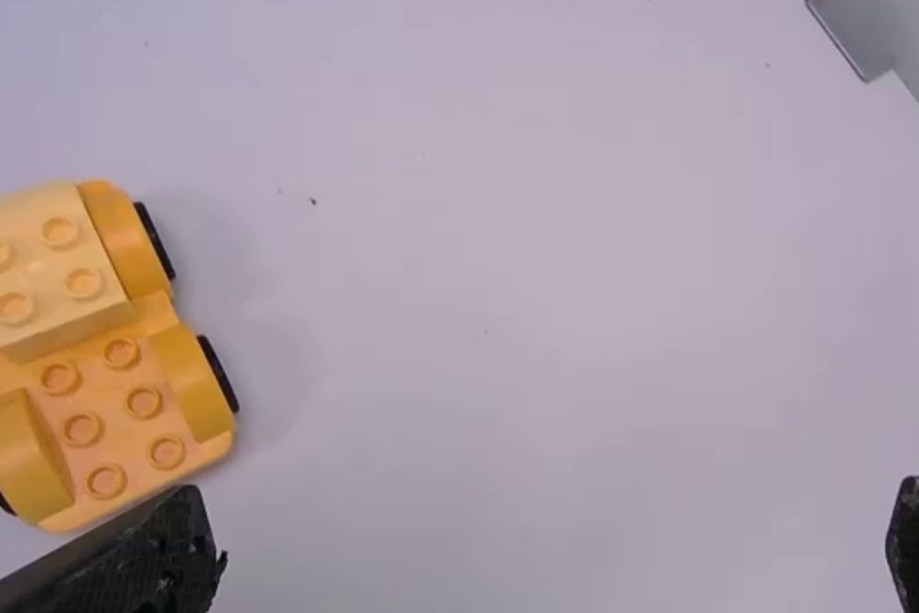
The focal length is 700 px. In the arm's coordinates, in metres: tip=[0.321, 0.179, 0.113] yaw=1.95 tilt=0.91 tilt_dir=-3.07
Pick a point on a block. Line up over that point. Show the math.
Block: at (52, 293)
Going straight down, the gripper lands at: (387, 543)
Offset right in the image ≈ -0.099 m
Offset up in the image ≈ 0.060 m
Image right, in the arm's axes = (cos(yaw), sin(yaw)) = (cos(1.95), sin(1.95)) = (-0.370, 0.929)
Image up, in the arm's axes = (-sin(yaw), cos(yaw)) = (-0.929, -0.370)
Move = offset right · image right + offset up · image up = -0.099 · (-0.370, 0.929) + 0.060 · (-0.929, -0.370) = (-0.019, -0.114) m
Goal = tip + move = (0.321, 0.179) + (-0.019, -0.114) = (0.302, 0.065) m
Distance to move = √((-0.019)² + (-0.114)²) = 0.116 m
Lined up before the move (within 0.02 m)? 0.116 ≥ 0.02, so no
